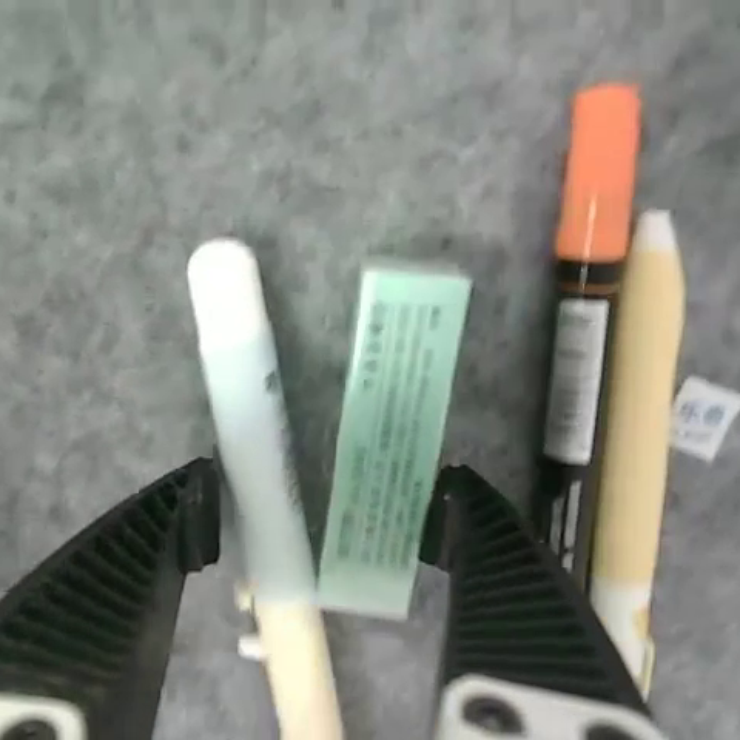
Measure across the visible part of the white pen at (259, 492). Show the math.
Actual span ≈ 1.0 cm
Endpoints: (235, 497), (294, 486)
Span in the image = √((294 - 235)² + (497 - 486)²) = 60 px
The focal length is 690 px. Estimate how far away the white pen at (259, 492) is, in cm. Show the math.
Distance from the camera = focal length · actual span / span in the image = 690 · 1.0 / 60 = 11.5 cm
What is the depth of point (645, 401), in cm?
11.7
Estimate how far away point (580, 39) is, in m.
0.107
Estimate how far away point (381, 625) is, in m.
0.139
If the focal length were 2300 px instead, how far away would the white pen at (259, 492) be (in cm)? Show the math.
Distance from the camera = focal length · actual span / span in the image = 2300 · 1.0 / 60 = 38.3 cm
